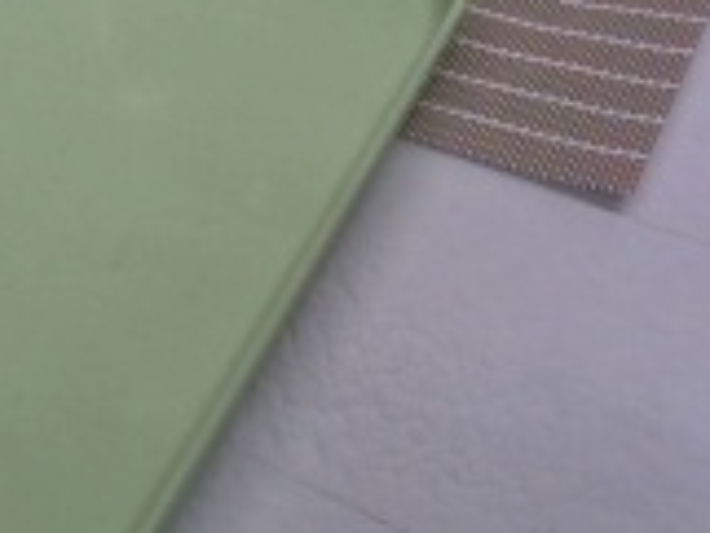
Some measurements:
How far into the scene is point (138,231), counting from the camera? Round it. 0.23 m
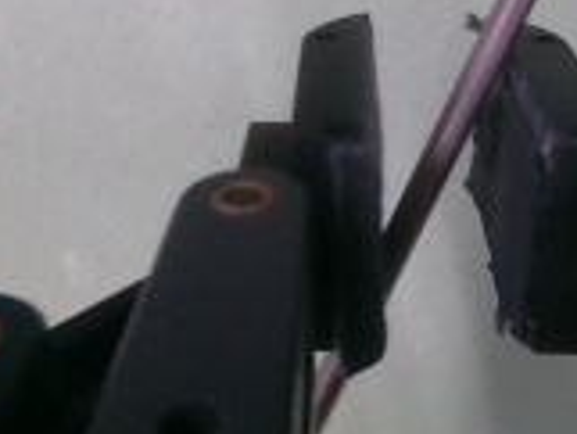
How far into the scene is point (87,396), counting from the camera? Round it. 0.07 m
